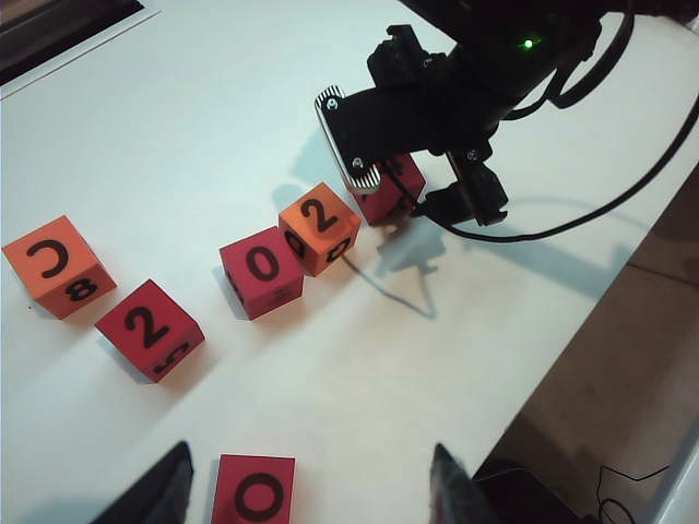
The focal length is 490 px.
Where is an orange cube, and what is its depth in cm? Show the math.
Location: (51, 259)
Edges: (33, 231), (83, 304)
Apparent size = sqrt((83 - 33)^2 + (304 - 231)^2) = 88 px
Actual size: about 6.7 cm
Distance = focal length * actual size / apparent size = 490 * 6.7 / 88 = 37.3 cm
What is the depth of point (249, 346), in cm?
41.9
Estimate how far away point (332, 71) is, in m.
0.55
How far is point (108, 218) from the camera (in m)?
0.45
